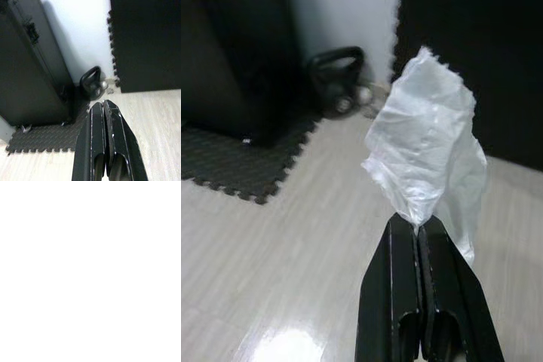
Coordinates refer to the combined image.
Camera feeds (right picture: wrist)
### Give me the depth of the crumpled white tissue at pixel (426, 144). Report lengths in centimeters. Leave out the unit.
10.1

### Measure the crumpled white tissue at pixel (426, 144) to point (227, 251), straight line. Report lengths in centimeters. Leave out the unit.
88.2

### Estimate, in the real 3D scene, the distance from point (532, 176) to point (193, 243). Report lengths in centimeters. Leave out the unit.
105.2

### whats closer to the camera point (193, 243) or point (316, 170)
point (193, 243)

